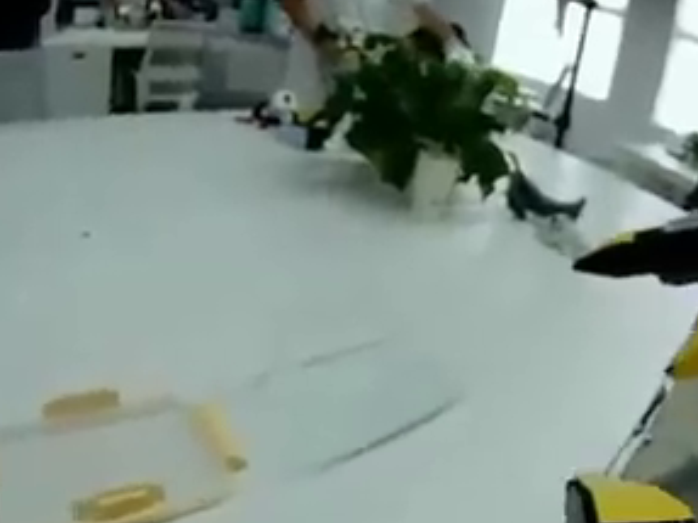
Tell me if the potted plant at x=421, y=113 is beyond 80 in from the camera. nope
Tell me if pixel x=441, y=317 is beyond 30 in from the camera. nope
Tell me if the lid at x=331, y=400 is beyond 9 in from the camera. yep
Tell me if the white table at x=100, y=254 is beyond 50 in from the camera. nope
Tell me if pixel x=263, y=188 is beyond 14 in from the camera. yep
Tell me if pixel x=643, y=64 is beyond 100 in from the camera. yep
